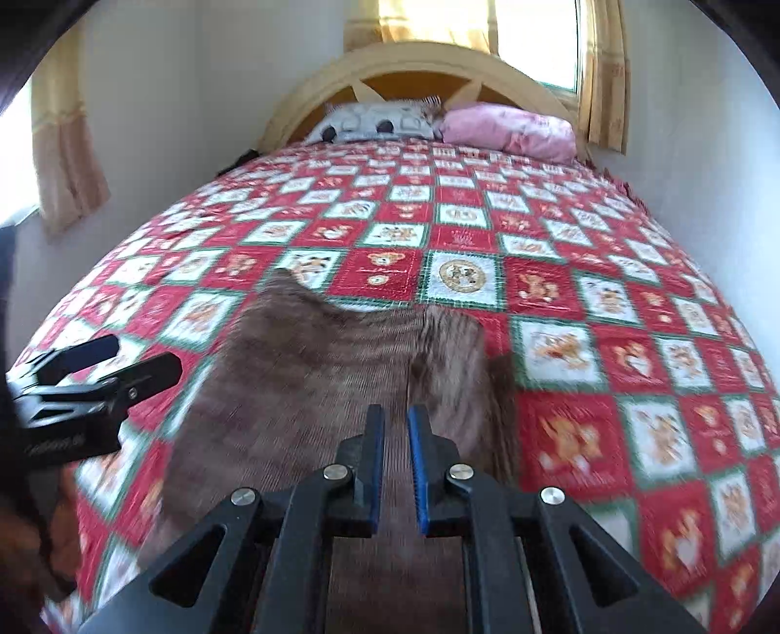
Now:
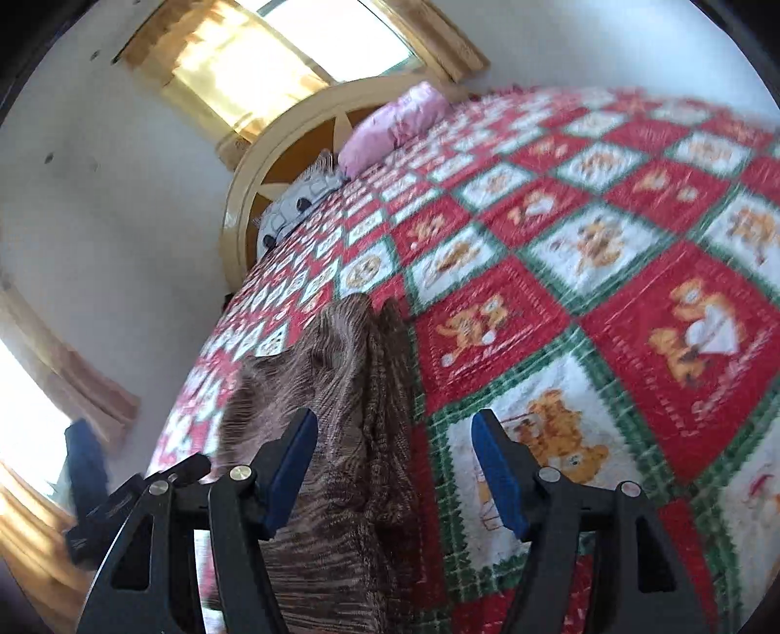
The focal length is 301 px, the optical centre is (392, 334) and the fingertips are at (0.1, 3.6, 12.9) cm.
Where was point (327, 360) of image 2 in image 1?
[425, 379]
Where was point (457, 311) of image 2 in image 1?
[560, 415]
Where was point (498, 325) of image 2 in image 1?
[592, 459]
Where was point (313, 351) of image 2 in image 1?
[413, 361]
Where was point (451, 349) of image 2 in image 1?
[551, 452]
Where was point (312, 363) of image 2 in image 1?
[408, 373]
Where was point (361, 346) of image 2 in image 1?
[485, 400]
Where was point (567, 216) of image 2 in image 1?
[654, 394]
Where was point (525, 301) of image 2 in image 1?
[612, 450]
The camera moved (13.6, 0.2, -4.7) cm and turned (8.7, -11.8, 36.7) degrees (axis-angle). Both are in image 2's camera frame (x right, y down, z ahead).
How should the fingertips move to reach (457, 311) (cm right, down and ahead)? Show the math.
Same point in image 1: (560, 415)
Lens distortion: too large to triangulate
Depth ≈ 20.4 cm
Right of the camera = (x - centre x) · depth / focal length = (457 - 392) · 20.4 / 301 = 4.4 cm
Down from the camera = (y - centre y) · depth / focal length = (311 - 334) · 20.4 / 301 = -1.6 cm
From the fingertips = (right, down, depth) - fingertips = (4.4, -1.6, 20.4) - (0.1, 3.6, 12.9) = (4.3, -5.2, 7.5) cm
If I closed now, would that point be between the fingertips? no
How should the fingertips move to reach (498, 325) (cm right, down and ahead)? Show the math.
Same point in image 1: (592, 459)
Lens distortion: too large to triangulate
Depth ≈ 16.7 cm
Right of the camera ≈ 6.2 cm
Down from the camera ≈ -0.5 cm
From the fingertips = (right, down, depth) - fingertips = (6.2, -0.5, 16.7) - (0.1, 3.6, 12.9) = (6.1, -4.1, 3.8) cm
If I closed now, would that point be between the fingertips? no
